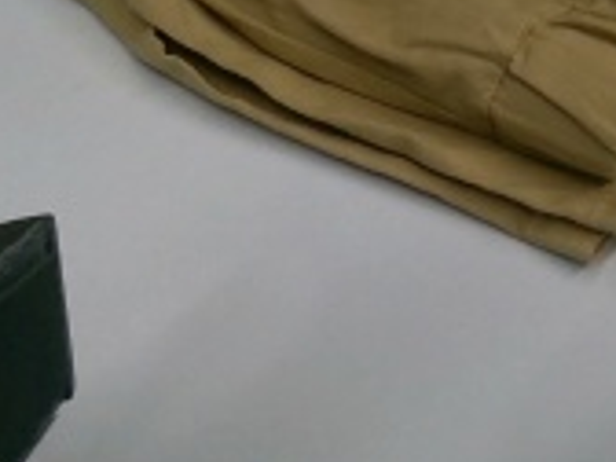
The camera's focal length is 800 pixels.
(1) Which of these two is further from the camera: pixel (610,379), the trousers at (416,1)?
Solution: The trousers at (416,1).
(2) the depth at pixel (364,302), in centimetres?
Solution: 20.2 cm.
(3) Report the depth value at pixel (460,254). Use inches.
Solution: 8.2 in.
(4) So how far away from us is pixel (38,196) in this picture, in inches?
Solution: Its depth is about 9.1 in.
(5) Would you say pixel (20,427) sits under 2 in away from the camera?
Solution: No.
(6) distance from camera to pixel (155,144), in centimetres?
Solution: About 24.2 cm.
